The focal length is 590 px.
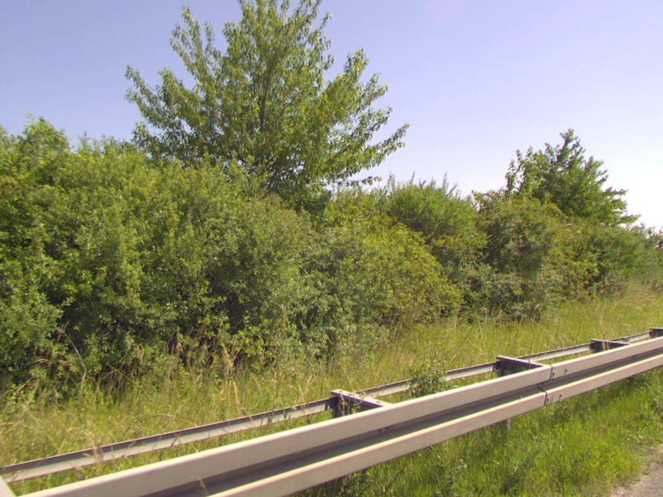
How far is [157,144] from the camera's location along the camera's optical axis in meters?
10.3

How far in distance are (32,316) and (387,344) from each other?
5554 mm

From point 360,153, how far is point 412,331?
11.7 ft

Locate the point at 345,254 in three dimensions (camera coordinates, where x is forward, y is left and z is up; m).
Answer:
(9.01, -0.20, -0.09)

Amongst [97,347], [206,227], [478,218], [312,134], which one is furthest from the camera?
[478,218]

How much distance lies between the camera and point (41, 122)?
7.51 metres

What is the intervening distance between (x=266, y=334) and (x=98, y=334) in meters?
2.06

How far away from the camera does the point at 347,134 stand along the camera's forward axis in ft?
42.3

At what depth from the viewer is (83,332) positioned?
585cm

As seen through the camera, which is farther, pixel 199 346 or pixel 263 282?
pixel 263 282

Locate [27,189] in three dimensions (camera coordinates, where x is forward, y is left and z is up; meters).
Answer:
(6.18, 3.33, 0.63)

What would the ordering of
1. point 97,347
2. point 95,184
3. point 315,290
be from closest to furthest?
point 97,347 < point 95,184 < point 315,290

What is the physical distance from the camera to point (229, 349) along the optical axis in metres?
7.46

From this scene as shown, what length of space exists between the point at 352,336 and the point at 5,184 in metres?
4.85

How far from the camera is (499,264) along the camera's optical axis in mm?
14481

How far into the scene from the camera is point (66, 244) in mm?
6185

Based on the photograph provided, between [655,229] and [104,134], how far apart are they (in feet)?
76.4

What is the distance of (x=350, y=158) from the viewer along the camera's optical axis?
34.0ft

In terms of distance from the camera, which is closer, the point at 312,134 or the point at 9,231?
the point at 9,231

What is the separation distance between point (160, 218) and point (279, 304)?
5.81ft

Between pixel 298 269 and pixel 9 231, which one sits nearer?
pixel 9 231

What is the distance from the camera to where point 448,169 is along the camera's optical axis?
15255 mm

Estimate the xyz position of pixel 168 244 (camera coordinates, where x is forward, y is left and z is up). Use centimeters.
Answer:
(648, 182, 5)
